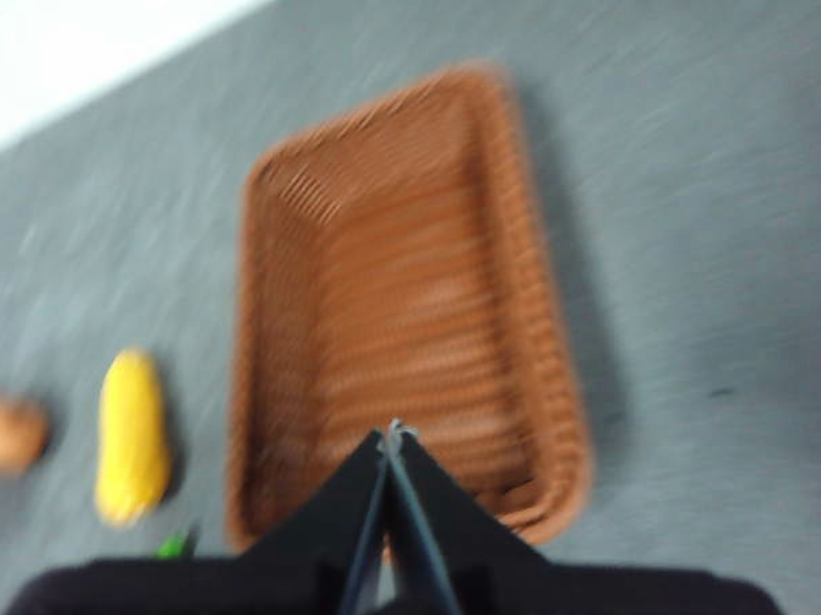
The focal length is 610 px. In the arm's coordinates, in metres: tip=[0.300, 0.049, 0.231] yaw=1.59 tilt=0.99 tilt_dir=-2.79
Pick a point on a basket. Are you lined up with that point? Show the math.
Basket: pixel (406, 301)
Going straight down, the gripper lands at: (588, 586)
Offset right in the picture ≈ -0.083 m
Offset up in the picture ≈ 0.172 m
Picture right, in the arm's axes = (cos(yaw), sin(yaw)) = (cos(1.59), sin(1.59)) = (-0.019, 1.000)
Picture up, in the arm's axes = (-sin(yaw), cos(yaw)) = (-1.000, -0.019)
Move = offset right × picture right + offset up × picture up = -0.083 × (-0.019, 1.000) + 0.172 × (-1.000, -0.019) = (-0.170, -0.086) m
Target = tip + move = (0.300, 0.049) + (-0.170, -0.086) = (0.130, -0.037) m
Length of the move = √((-0.170)² + (-0.086)²) = 0.191 m
Lined up (within 0.02 m)? 0.191 ≥ 0.02, so no
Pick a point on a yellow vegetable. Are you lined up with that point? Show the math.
Yellow vegetable: pixel (134, 433)
Going straight down, the gripper lands at: (588, 586)
Offset right in the picture ≈ -0.289 m
Offset up in the picture ≈ 0.111 m
Picture right, in the arm's axes = (cos(yaw), sin(yaw)) = (cos(1.59), sin(1.59)) = (-0.019, 1.000)
Picture up, in the arm's axes = (-sin(yaw), cos(yaw)) = (-1.000, -0.019)
Move = offset right × picture right + offset up × picture up = -0.289 × (-0.019, 1.000) + 0.111 × (-1.000, -0.019) = (-0.106, -0.291) m
Target = tip + move = (0.300, 0.049) + (-0.106, -0.291) = (0.194, -0.242) m
Length of the move = √((-0.106)² + (-0.291)²) = 0.310 m
Lined up (within 0.02 m)? 0.310 ≥ 0.02, so no
